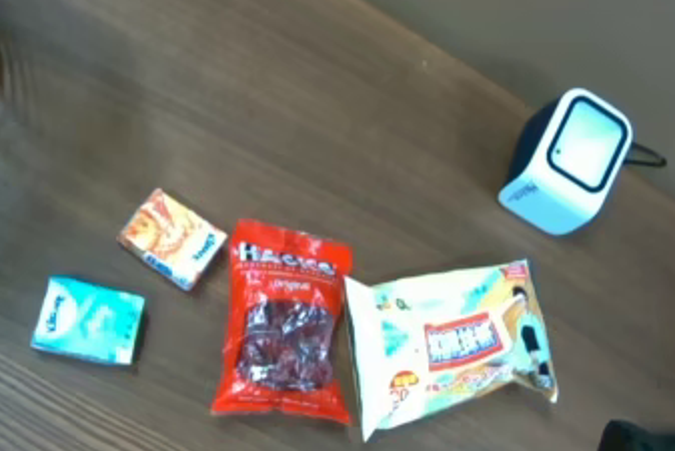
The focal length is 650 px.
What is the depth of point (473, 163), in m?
0.685
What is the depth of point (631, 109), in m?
0.701
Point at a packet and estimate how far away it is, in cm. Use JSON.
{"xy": [449, 335], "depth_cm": 57.1}
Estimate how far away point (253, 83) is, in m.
0.633
